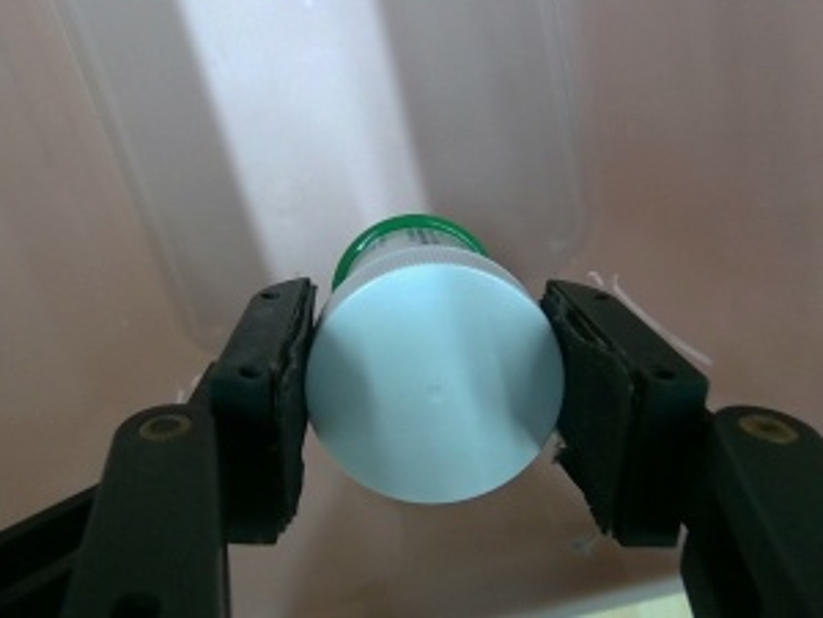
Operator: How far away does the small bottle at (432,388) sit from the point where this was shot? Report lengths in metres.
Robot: 0.083
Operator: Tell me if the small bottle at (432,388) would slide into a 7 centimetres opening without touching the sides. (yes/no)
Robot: yes
